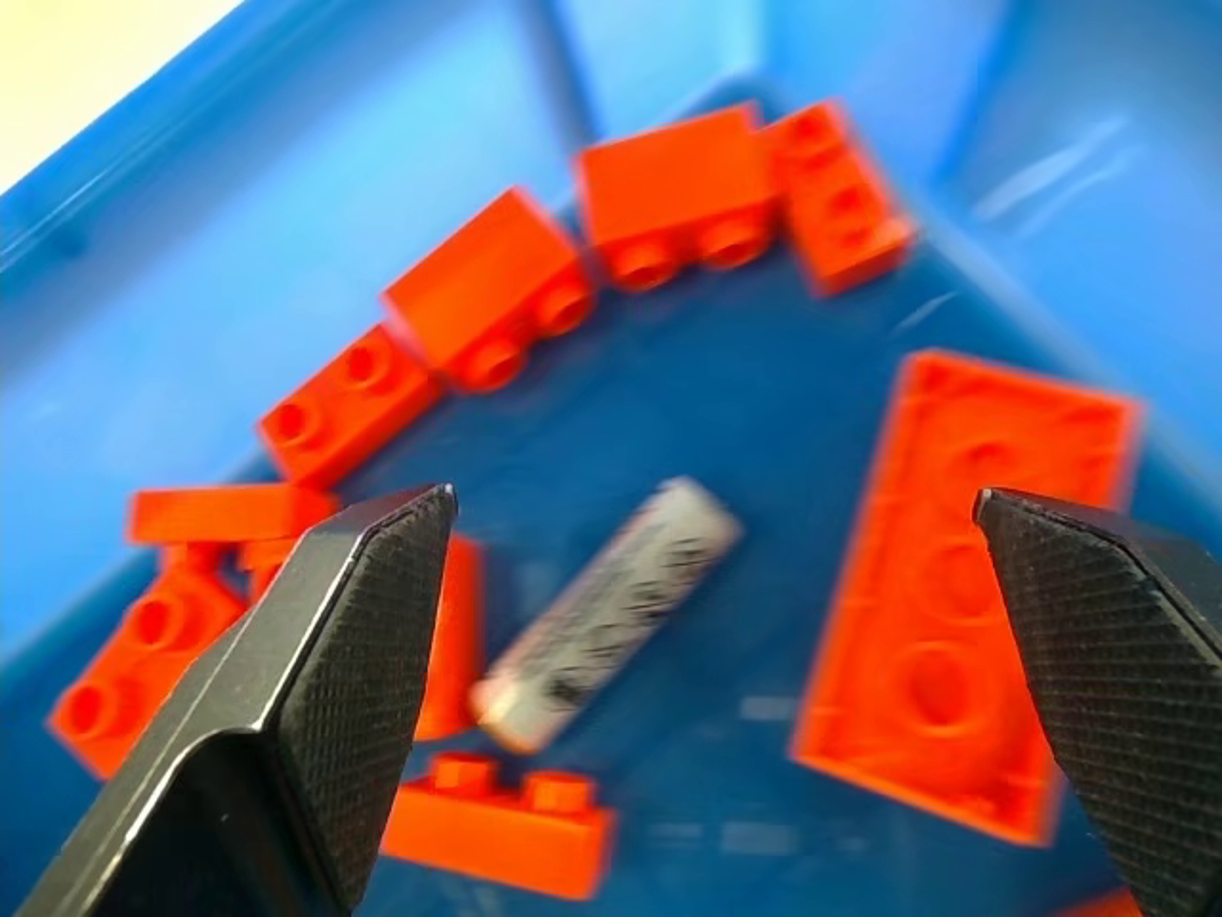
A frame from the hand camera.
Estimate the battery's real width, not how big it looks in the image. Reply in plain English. Width-wise, the battery comes in at 0.015 m.
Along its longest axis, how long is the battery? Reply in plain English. The longest measurement of the battery is around 0.055 m.
